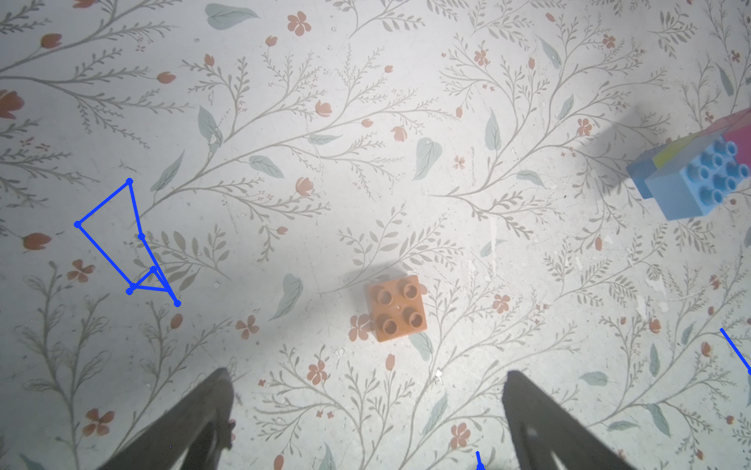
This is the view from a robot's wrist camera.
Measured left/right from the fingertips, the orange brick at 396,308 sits 1.2 centimetres to the right.
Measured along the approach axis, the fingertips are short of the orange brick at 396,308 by 6.0 centimetres.
